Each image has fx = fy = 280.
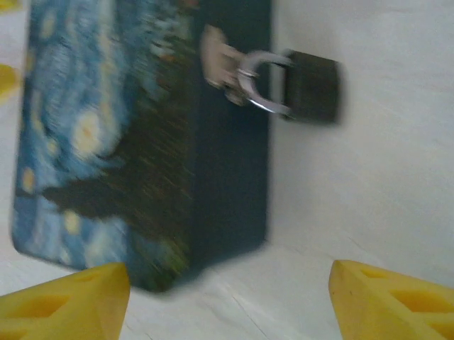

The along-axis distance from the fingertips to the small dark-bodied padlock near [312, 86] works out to 0.060 metres.
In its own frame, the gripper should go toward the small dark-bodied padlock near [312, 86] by 0.038 metres to the right and 0.051 metres up.
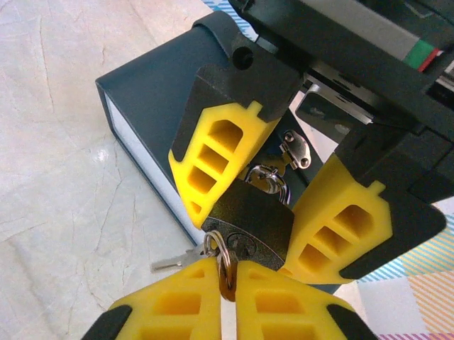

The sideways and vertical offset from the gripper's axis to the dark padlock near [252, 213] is 0.009 metres to the right and 0.014 metres up.
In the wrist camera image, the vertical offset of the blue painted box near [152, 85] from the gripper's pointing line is 0.050 metres up.
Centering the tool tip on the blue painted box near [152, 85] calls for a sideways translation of 0.037 metres to the left.
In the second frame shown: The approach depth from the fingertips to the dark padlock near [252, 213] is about 0.017 metres.
